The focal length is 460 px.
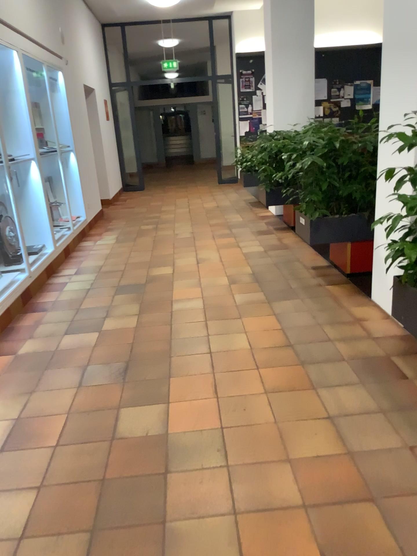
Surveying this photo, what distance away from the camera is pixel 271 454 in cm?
191

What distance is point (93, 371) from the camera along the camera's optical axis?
269 cm

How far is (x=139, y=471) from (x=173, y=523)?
318 millimetres

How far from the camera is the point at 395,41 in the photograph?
2.66 metres

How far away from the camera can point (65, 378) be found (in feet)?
8.66

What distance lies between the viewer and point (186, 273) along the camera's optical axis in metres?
4.31

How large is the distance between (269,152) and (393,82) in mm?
1444

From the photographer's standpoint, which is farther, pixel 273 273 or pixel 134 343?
pixel 273 273

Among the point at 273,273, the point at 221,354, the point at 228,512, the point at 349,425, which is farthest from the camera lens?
the point at 273,273

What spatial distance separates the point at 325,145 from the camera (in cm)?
364

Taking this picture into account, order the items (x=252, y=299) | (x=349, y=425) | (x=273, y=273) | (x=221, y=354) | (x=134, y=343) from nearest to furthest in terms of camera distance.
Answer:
(x=349, y=425) → (x=221, y=354) → (x=134, y=343) → (x=252, y=299) → (x=273, y=273)

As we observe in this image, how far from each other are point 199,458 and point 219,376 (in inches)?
25.9

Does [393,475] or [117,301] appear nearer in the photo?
[393,475]

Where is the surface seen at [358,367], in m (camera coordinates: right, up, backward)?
(0.83, -0.52, -2.52)

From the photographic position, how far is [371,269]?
127 inches

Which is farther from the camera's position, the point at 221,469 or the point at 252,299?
the point at 252,299

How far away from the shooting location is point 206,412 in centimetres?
223

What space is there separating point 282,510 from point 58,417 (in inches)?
47.3

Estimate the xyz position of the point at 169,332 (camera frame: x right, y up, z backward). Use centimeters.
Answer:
(-26, -41, -313)

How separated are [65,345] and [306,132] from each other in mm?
2559

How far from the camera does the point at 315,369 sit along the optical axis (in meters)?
2.54

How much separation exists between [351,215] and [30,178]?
9.28ft

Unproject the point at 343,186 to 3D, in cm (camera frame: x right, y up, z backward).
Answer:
(108, 68, -364)
